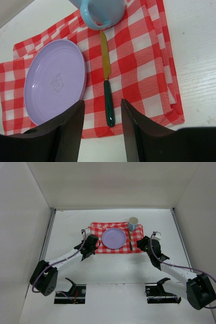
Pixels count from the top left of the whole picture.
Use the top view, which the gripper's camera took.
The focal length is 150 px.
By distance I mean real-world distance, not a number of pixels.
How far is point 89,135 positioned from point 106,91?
0.083m

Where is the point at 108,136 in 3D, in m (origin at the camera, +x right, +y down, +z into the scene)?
(0.001, 0.097, 0.257)

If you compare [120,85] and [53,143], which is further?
[120,85]

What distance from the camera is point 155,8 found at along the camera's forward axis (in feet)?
0.838

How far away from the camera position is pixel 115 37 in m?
0.282

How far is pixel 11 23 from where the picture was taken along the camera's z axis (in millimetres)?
580

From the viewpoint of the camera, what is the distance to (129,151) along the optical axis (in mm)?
90

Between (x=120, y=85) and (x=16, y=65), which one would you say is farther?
(x=16, y=65)

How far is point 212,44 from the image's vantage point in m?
0.206

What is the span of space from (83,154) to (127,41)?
225 millimetres

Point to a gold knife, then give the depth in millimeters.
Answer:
(107,94), 256 millimeters

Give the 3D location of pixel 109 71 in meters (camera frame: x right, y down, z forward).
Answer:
(0.003, -0.018, 0.269)

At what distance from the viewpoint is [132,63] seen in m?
0.249

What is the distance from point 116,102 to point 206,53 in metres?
0.150

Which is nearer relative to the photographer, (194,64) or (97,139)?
(194,64)

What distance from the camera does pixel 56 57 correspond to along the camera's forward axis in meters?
0.359

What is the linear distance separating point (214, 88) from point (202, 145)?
0.662 feet

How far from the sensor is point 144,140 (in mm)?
55
